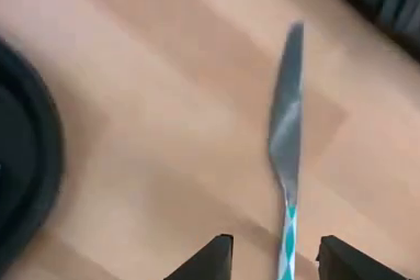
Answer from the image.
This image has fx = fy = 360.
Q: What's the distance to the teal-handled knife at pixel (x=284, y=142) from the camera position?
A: Close to 217 mm.
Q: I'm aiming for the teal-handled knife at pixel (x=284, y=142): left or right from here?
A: My answer: right.
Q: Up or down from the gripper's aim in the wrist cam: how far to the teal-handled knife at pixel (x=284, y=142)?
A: 9 mm up relative to the gripper axis.
